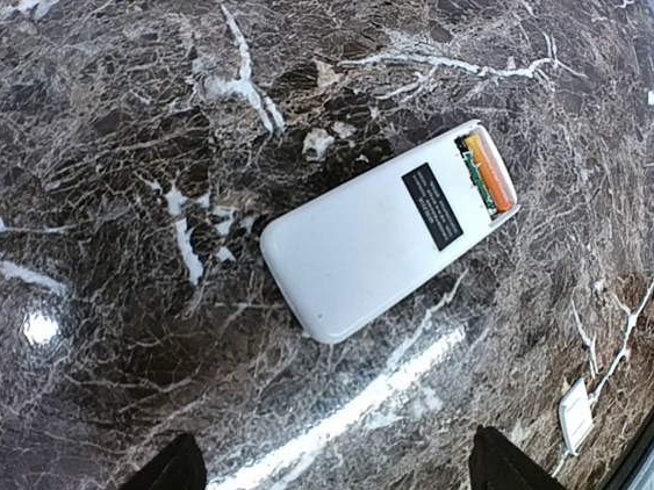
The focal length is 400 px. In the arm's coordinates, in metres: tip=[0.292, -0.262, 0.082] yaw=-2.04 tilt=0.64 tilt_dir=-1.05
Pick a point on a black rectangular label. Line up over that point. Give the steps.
Black rectangular label: at (423, 186)
Where the gripper would land: (274, 390)
Offset right in the picture ≈ 0.062 m
Offset up in the picture ≈ 0.085 m
Picture right, in the arm's axes = (cos(yaw), sin(yaw)) = (cos(-2.04), sin(-2.04)) = (-0.452, -0.892)
Picture up, in the arm's axes = (-sin(yaw), cos(yaw)) = (0.892, -0.452)
Move = offset right × picture right + offset up × picture up = 0.062 × (-0.452, -0.892) + 0.085 × (0.892, -0.452) = (0.048, -0.094) m
Target = tip + move = (0.292, -0.262) + (0.048, -0.094) = (0.340, -0.356) m
Length of the move = √(0.048² + (-0.094)²) = 0.106 m
Lined up to begin with (within 0.02 m)? 0.106 ≥ 0.02, so no
